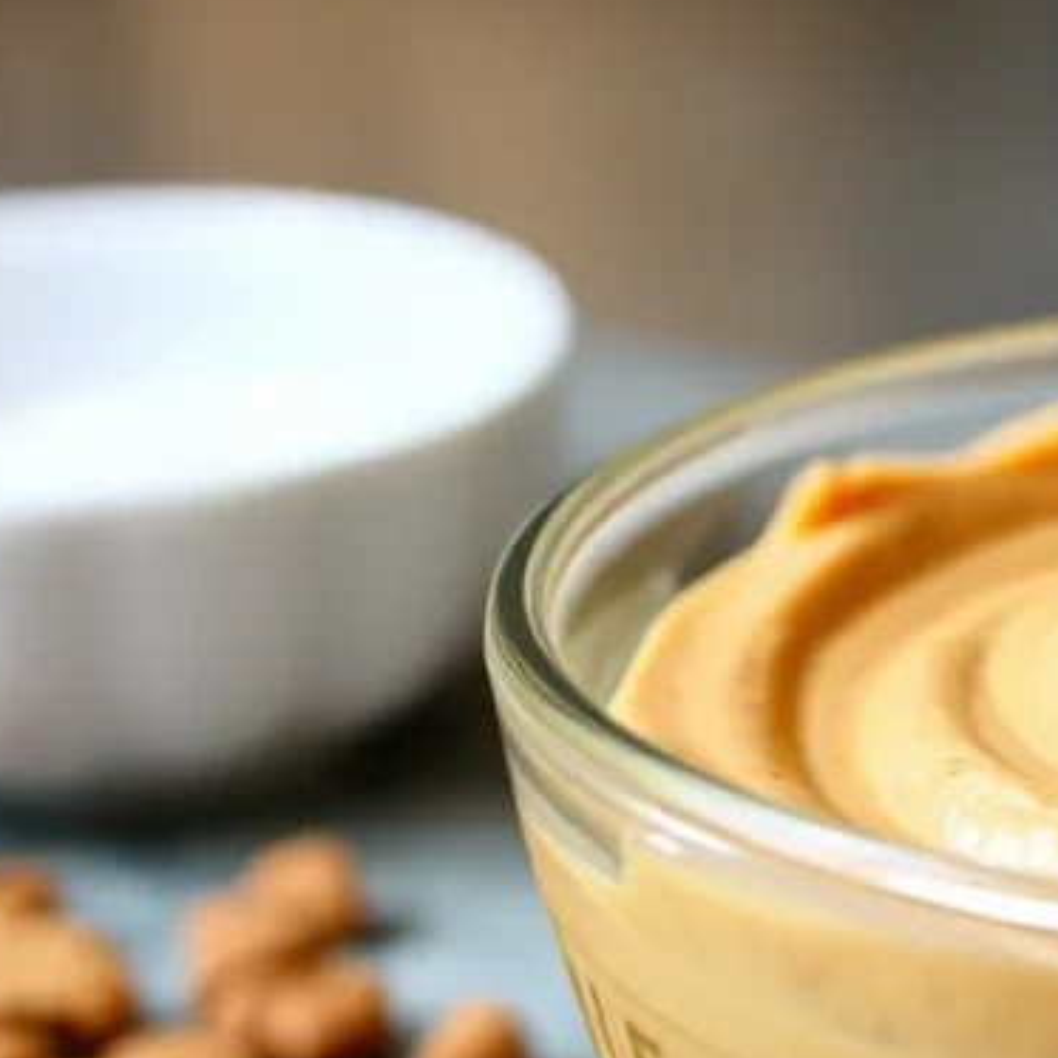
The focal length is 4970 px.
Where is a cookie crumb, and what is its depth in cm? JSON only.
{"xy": [310, 1016], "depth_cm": 48.7}
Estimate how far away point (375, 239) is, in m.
0.60
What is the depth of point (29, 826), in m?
0.56
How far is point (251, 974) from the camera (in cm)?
50.0
